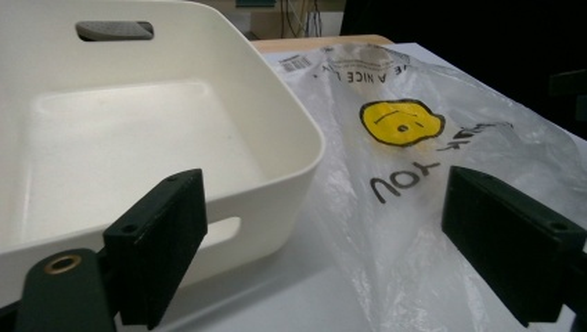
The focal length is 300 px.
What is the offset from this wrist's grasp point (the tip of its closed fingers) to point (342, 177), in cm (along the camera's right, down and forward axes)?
(3.9, 0.4, 18.7)

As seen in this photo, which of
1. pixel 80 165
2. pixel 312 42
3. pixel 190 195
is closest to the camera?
pixel 190 195

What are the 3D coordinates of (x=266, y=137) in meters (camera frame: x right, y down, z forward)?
(-0.024, -0.025, 0.261)

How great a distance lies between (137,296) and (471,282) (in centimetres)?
25.3

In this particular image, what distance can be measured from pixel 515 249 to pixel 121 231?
0.090 meters

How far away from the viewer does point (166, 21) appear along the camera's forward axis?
32.3cm

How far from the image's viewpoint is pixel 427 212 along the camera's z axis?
0.933 ft

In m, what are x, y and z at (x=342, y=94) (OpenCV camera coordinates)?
(0.067, -0.099, 0.415)

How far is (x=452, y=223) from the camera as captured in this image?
94 mm

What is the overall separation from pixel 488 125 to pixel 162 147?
1.356 ft

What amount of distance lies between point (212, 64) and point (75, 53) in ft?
0.446

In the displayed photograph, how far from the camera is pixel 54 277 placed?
2.20 inches

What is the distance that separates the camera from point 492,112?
0.431 metres

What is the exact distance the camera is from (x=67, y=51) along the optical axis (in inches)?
11.76

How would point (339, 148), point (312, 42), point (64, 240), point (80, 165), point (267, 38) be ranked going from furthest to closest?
point (267, 38) → point (312, 42) → point (339, 148) → point (80, 165) → point (64, 240)

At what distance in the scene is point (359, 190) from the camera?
11.47 inches

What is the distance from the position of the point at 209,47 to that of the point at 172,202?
1.011 ft

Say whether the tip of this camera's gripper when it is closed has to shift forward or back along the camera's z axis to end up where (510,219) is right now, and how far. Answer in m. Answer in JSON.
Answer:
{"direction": "back", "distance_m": 0.041}

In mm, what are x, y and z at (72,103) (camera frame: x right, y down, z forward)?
(-230, -66, 310)

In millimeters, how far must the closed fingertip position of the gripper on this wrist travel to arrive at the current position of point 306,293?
127

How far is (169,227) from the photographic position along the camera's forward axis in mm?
76

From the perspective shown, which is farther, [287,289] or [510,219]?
[287,289]

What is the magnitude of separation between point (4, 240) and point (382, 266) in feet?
0.856

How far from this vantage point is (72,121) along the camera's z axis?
0.958ft

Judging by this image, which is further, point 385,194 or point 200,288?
point 385,194

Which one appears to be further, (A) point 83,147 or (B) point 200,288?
(A) point 83,147

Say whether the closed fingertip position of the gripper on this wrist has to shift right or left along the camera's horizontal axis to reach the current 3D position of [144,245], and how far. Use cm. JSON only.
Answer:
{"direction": "left", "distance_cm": 4.2}
